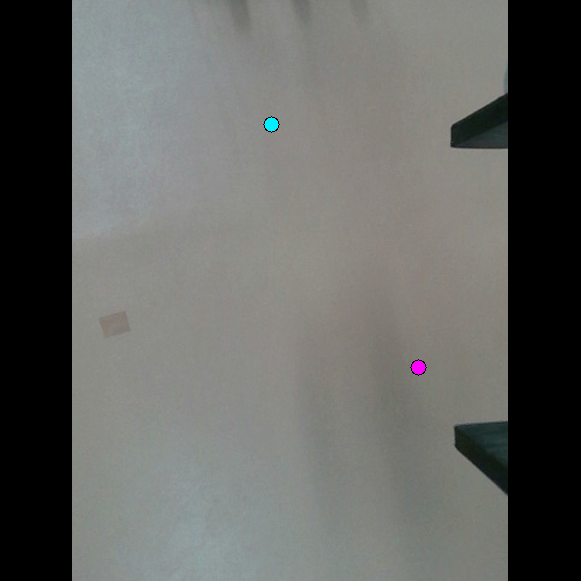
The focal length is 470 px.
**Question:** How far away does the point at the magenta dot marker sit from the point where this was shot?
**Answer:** 59.4 centimeters

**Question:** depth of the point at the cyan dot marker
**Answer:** 54.5 centimeters

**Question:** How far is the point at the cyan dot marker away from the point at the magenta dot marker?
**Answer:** 35.1 centimeters

